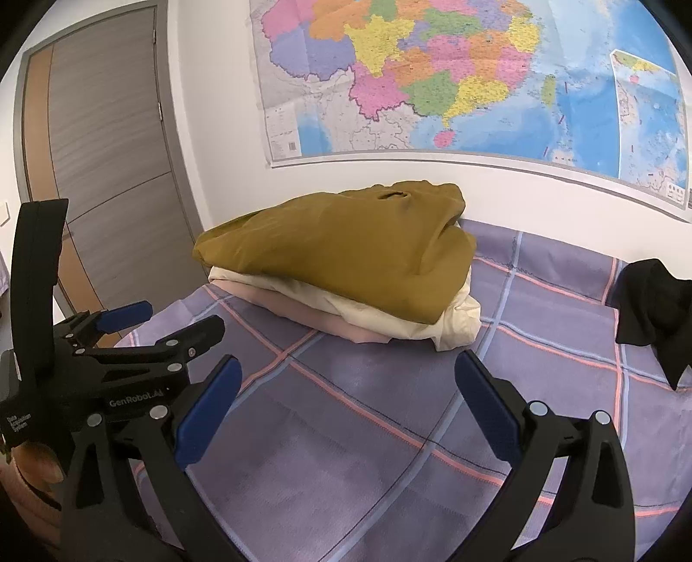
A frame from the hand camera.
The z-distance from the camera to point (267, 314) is 33.2 centimeters.
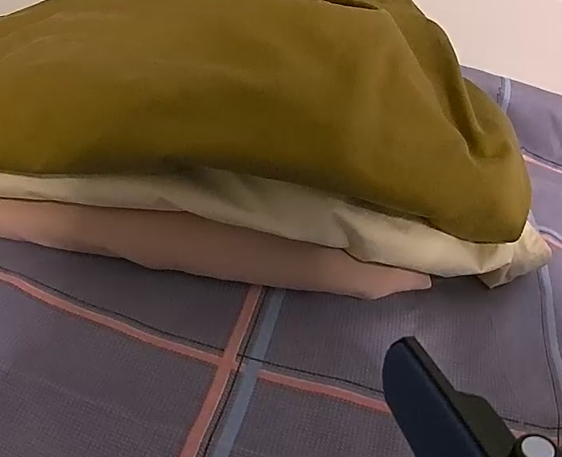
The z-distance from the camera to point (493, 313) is 25.6 centimeters.
